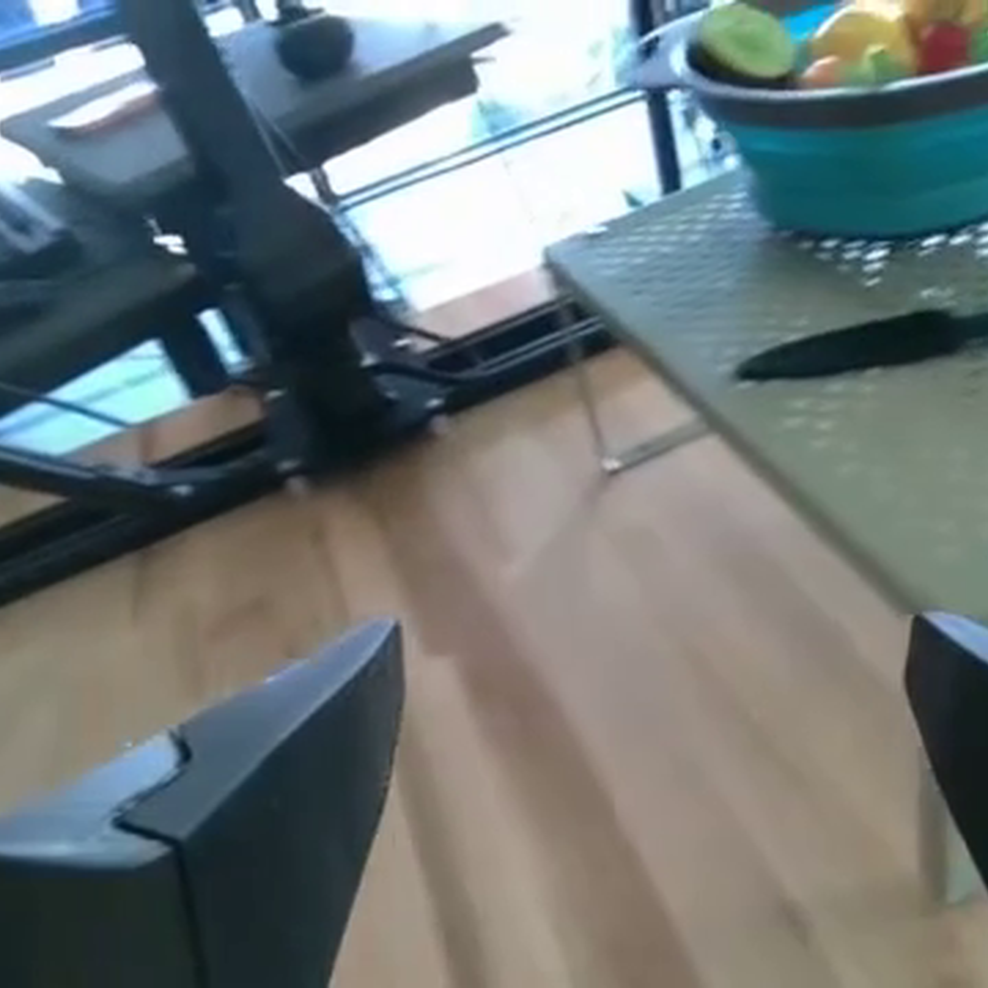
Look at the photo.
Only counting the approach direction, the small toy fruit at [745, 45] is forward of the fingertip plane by 35 cm.
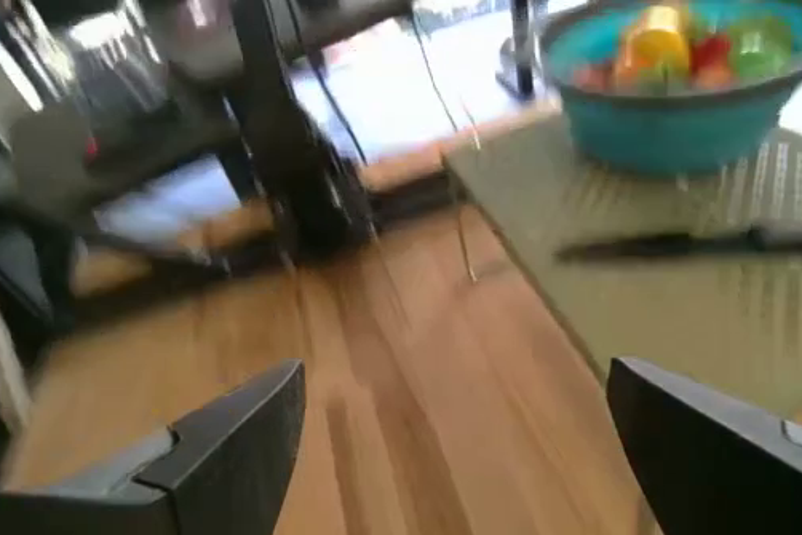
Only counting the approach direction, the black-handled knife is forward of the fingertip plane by 19 cm.
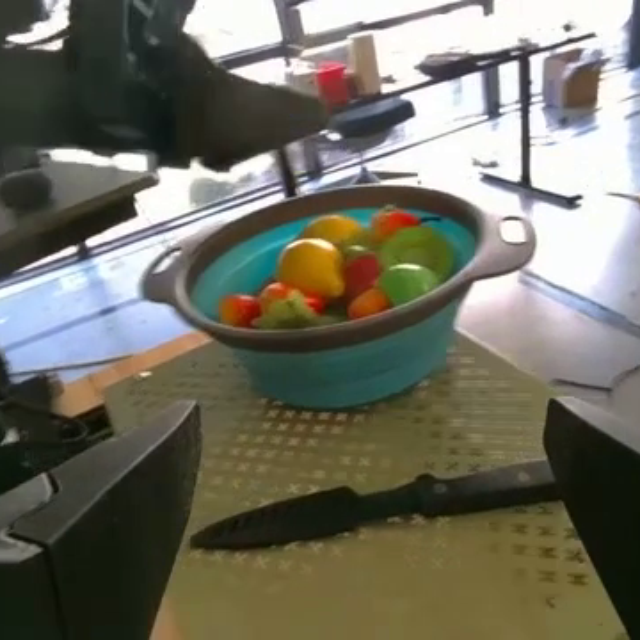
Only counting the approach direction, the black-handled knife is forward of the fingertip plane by 13 cm.
